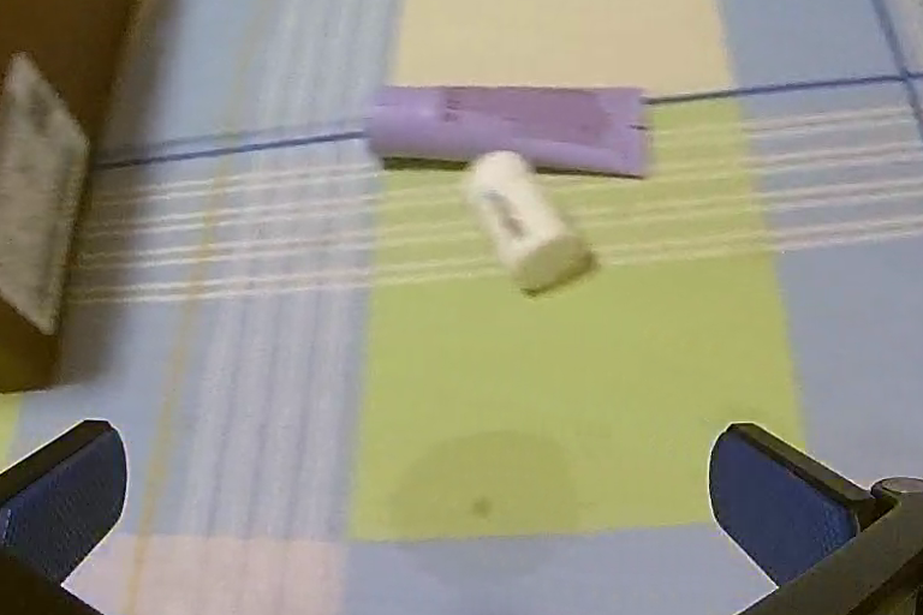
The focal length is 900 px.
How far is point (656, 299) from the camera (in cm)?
30.8
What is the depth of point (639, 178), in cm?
34.0
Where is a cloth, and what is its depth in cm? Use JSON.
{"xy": [891, 243], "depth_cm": 29.7}
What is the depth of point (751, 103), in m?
0.347
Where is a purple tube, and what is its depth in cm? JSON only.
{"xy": [557, 129], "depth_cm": 34.7}
